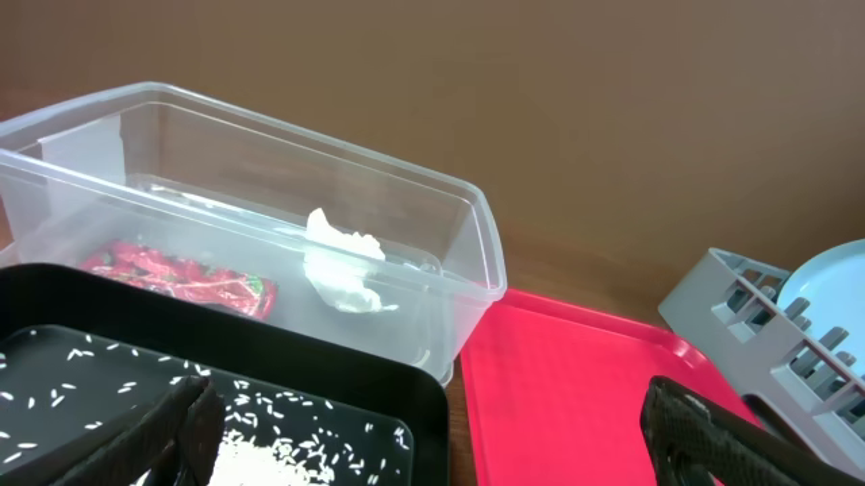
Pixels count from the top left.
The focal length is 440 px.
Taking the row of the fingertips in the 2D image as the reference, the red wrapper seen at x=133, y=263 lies above it.
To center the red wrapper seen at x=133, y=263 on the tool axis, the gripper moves 206 millimetres left and 71 millimetres down.
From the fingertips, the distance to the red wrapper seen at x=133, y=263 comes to 289 millimetres.
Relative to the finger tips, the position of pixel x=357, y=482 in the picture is lower.
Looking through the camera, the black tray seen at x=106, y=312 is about 267 millimetres away.
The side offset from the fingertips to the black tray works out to 201 millimetres left.
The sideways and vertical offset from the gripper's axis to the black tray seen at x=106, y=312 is 201 millimetres left and 83 millimetres down.
